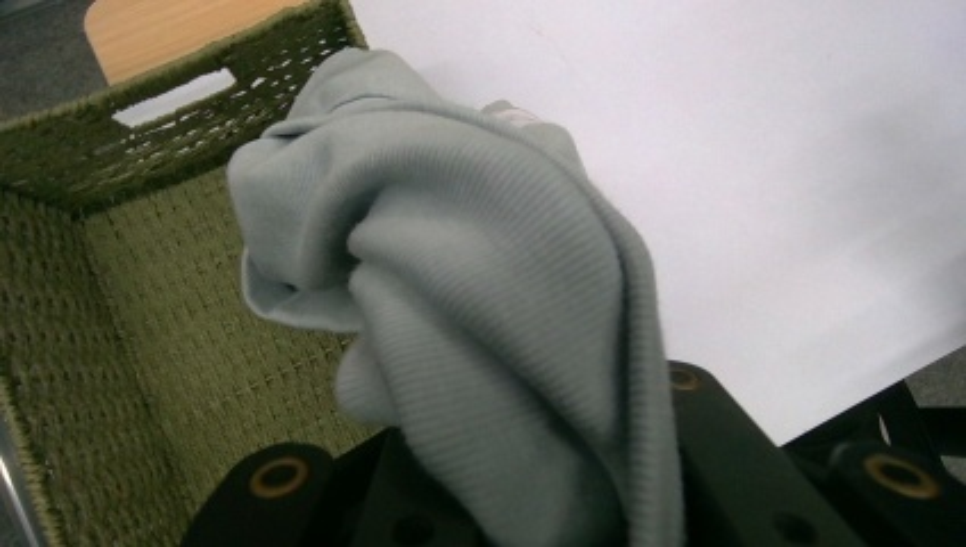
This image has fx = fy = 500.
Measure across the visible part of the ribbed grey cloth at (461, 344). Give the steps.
True size ≈ 4.7 cm
Endpoints: (383, 423), (605, 201)
Apparent size = sqrt((605 - 383)^2 + (423 - 201)^2) = 314 px
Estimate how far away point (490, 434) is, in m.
0.064
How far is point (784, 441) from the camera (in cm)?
40.0
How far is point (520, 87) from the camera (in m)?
0.420
